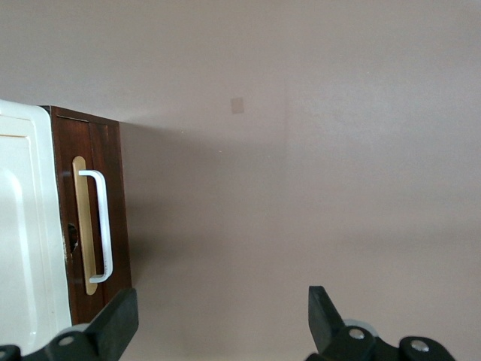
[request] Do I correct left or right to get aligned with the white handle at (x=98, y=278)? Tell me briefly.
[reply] In this image, the white handle at (x=98, y=278) sits on the gripper's left.
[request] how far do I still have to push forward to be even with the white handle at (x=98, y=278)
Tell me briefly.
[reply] The axial distance from the jaws to the white handle at (x=98, y=278) is 26.0 cm.
